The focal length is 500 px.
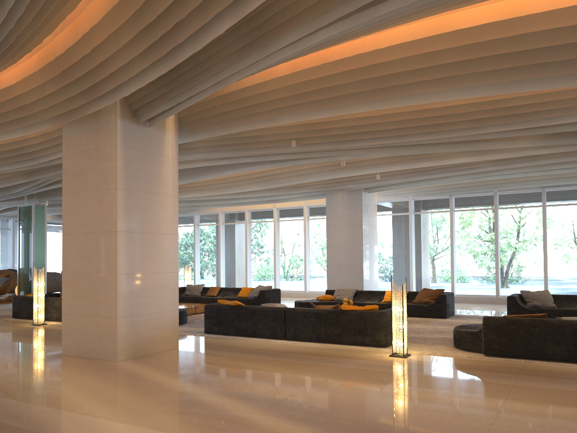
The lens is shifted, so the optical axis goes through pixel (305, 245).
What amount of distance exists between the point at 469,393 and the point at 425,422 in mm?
1143

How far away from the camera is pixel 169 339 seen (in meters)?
8.08

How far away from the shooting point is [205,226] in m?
21.7

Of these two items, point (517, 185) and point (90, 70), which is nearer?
point (90, 70)

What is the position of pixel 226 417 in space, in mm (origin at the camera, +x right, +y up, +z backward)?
(-722, -1572, -4566)

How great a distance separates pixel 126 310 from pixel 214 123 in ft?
10.8

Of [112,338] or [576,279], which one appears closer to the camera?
[112,338]

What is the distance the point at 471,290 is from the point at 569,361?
978 cm

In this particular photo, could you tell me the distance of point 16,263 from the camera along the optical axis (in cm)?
2332

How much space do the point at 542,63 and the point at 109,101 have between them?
5.45m

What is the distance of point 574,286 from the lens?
1482cm

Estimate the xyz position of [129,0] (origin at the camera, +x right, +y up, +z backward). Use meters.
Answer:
(-1.73, 2.40, -4.90)

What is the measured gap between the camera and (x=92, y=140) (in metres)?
7.52

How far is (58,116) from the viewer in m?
7.55

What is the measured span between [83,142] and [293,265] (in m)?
12.5

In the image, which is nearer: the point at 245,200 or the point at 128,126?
the point at 128,126

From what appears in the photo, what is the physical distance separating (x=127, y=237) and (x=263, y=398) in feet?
11.6

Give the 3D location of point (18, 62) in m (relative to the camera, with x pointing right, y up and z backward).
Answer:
(-3.74, 2.37, -6.50)

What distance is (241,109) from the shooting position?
771cm

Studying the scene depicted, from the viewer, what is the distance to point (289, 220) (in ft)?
64.2

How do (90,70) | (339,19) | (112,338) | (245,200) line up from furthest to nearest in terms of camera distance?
(245,200), (112,338), (90,70), (339,19)

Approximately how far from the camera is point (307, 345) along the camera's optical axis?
8.33 m

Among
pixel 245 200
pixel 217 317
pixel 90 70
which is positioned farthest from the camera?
pixel 245 200
